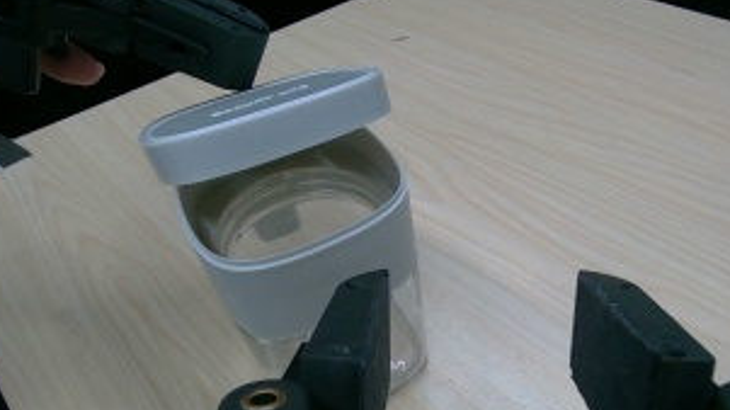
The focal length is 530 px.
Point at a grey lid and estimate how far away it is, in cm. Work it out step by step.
Pixel: (248, 127)
Edges: (148, 159), (384, 86)
Apparent span = √((384 − 148)² + (159 − 86)²) = 247 px
Physical span ≈ 6.6 cm
Distance = focal length × physical span ÷ apparent span = 530 × 6.6 ÷ 247 = 14.2 cm
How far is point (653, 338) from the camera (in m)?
0.076
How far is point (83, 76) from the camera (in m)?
0.197
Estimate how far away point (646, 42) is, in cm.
45.4
